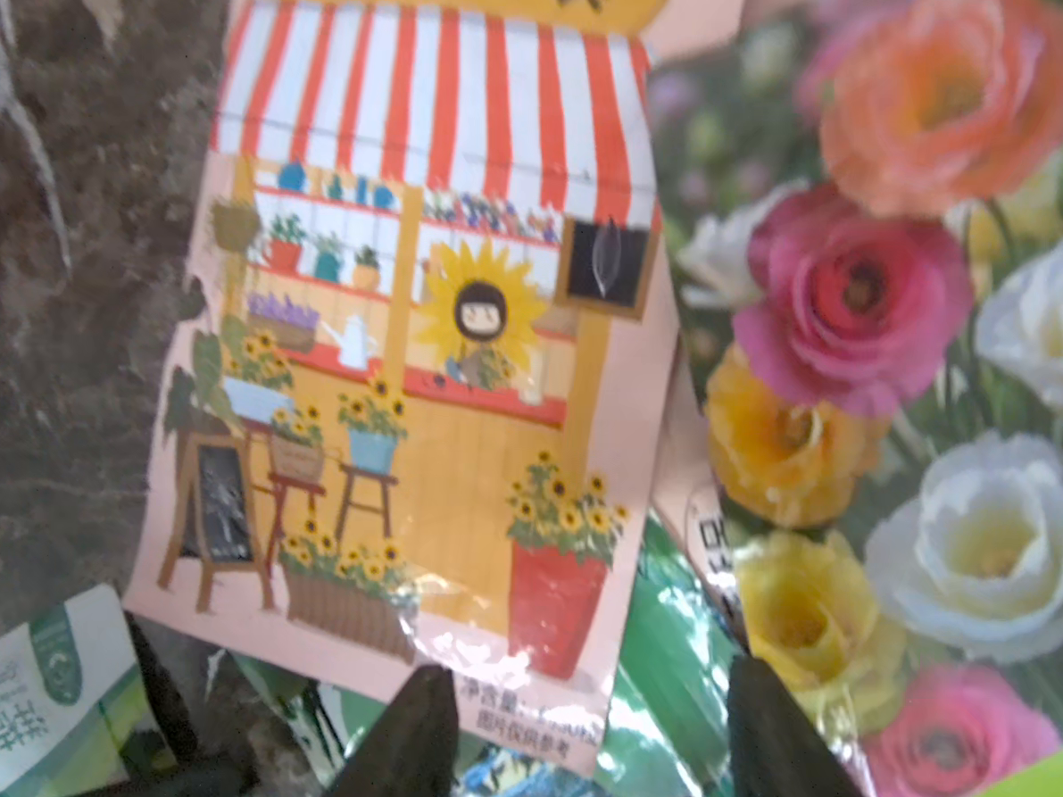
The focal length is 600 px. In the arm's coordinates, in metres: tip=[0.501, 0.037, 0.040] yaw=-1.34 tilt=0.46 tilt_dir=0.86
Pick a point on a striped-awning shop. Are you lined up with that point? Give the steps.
Striped-awning shop: pixel (419, 340)
Spot straight below the gripper: (626, 613)
Error right in the image ≈ -0.043 m
Error up in the image ≈ 0.049 m
Image right, in the arm's axes = (cos(yaw), sin(yaw)) = (cos(-1.34), sin(-1.34)) = (0.229, -0.973)
Image up, in the arm's axes = (-sin(yaw), cos(yaw)) = (0.973, 0.229)
Move = error right × image right + error up × image up = -0.043 × (0.229, -0.973) + 0.049 × (0.973, 0.229) = (0.038, 0.053) m
Goal = tip + move = (0.501, 0.037) + (0.038, 0.053) = (0.539, 0.090) m
Length of the move = √(0.038² + 0.053²) = 0.065 m
Lined up (within 0.02 m)? 0.065 ≥ 0.02, so no
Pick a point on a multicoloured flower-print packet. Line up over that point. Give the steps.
Multicoloured flower-print packet: pixel (1035, 376)
Spot straight below the gripper: (626, 613)
Error right in the image ≈ 0.065 m
Error up in the image ≈ 0.047 m
Image right, in the arm's axes = (cos(yaw), sin(yaw)) = (cos(-1.34), sin(-1.34)) = (0.229, -0.973)
Image up, in the arm's axes = (-sin(yaw), cos(yaw)) = (0.973, 0.229)
Move = error right × image right + error up × image up = 0.065 × (0.229, -0.973) + 0.047 × (0.973, 0.229) = (0.061, -0.052) m
Goal = tip + move = (0.501, 0.037) + (0.061, -0.052) = (0.562, -0.015) m
Length of the move = √(0.061² + (-0.052)²) = 0.080 m
Lined up to begin with (within 0.02 m)? 0.080 ≥ 0.02, so no
